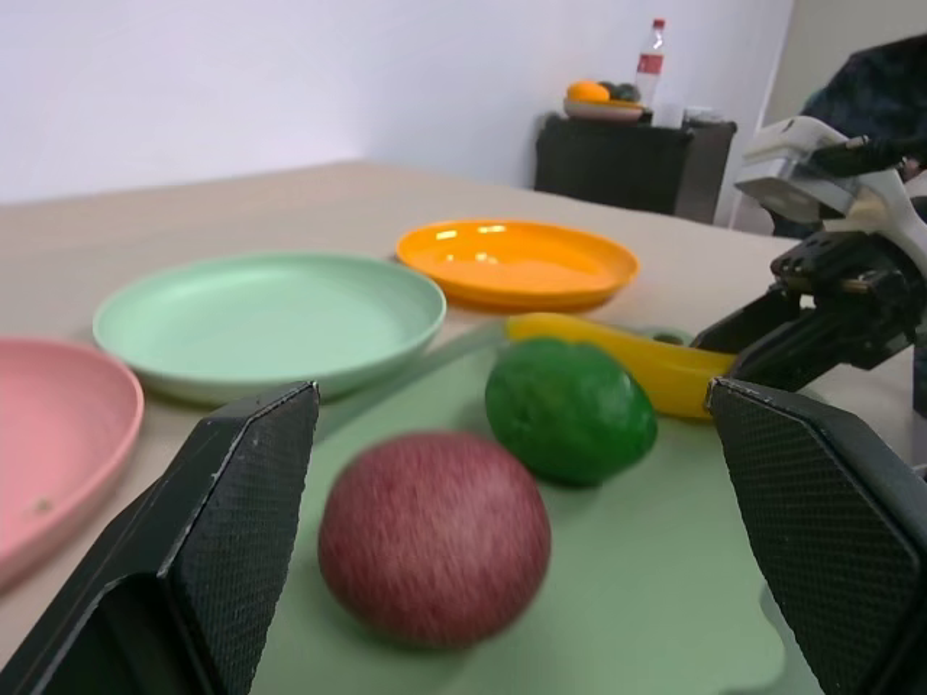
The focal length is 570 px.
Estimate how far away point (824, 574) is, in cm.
6.9
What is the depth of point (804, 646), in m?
0.074
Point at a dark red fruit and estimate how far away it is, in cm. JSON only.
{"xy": [436, 529], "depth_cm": 13.7}
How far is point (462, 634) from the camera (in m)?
0.136
